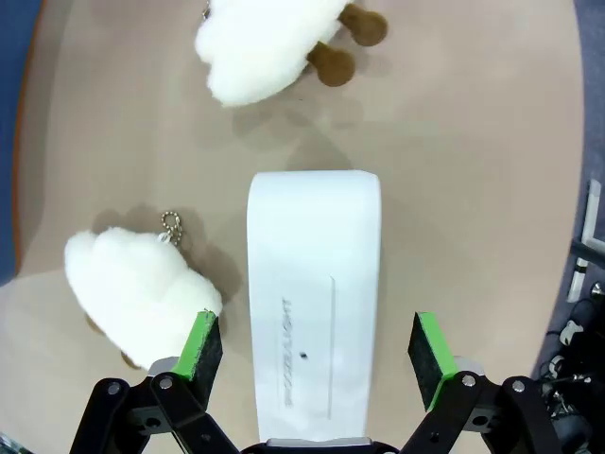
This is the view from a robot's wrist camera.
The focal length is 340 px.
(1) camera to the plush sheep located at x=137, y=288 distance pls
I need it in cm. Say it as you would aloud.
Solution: Sixteen centimetres.
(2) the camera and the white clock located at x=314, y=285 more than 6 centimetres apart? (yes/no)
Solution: Yes.
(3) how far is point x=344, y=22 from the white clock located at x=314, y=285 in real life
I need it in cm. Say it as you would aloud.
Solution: Twelve centimetres.
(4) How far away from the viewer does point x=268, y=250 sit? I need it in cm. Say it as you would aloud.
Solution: Twelve centimetres.
